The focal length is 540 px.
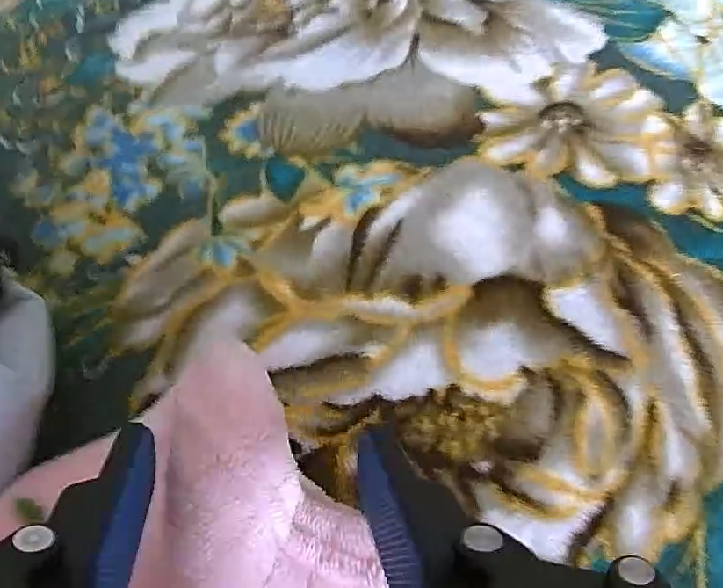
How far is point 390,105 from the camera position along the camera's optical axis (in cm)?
23.4

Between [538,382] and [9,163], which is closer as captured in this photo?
[538,382]

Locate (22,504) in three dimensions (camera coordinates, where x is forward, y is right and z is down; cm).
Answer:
(13.7, -10.5, 6.8)

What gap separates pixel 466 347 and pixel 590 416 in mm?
48

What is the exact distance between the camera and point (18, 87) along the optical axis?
28.8cm

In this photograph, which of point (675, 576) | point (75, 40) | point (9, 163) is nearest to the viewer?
point (675, 576)

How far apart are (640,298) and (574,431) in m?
0.056

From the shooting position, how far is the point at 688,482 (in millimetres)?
145

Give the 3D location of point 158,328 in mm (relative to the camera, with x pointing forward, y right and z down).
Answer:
(190, -75, 13)

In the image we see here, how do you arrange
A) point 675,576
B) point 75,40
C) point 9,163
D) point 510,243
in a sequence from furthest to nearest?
point 75,40 → point 9,163 → point 510,243 → point 675,576

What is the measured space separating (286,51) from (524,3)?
0.139 meters

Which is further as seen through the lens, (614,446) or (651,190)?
(651,190)

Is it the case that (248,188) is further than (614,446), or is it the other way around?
(248,188)

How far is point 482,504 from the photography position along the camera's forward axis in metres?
0.151

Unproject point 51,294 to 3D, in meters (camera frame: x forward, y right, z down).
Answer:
(0.203, -0.132, 0.000)

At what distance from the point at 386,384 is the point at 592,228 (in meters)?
0.100

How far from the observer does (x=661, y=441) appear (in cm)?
15.3

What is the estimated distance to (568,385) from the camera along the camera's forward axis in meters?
0.166

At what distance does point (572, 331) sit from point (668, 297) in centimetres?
4.4

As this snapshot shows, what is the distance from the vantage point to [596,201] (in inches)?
7.86

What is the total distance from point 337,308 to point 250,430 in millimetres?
63

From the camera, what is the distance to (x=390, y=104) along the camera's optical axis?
23.5 cm

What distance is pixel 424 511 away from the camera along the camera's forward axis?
0.291 ft
